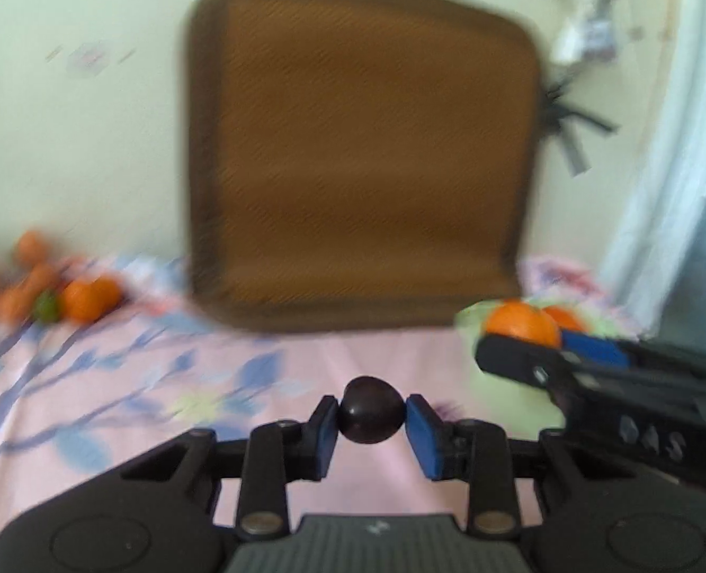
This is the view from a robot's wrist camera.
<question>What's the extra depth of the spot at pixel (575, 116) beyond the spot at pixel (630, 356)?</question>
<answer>Around 10.8 inches</answer>
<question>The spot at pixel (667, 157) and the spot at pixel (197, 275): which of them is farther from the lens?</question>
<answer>The spot at pixel (667, 157)</answer>
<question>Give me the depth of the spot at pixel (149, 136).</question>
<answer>Around 11.9 inches</answer>
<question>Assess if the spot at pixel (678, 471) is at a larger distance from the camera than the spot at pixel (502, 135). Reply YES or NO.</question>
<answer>NO</answer>
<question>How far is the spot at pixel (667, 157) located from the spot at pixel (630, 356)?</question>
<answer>Around 21.5 inches</answer>
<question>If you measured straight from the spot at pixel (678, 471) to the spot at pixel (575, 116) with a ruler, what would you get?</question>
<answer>Around 19.1 inches</answer>
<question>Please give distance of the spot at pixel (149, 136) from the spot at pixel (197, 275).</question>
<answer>Around 5.5 inches</answer>
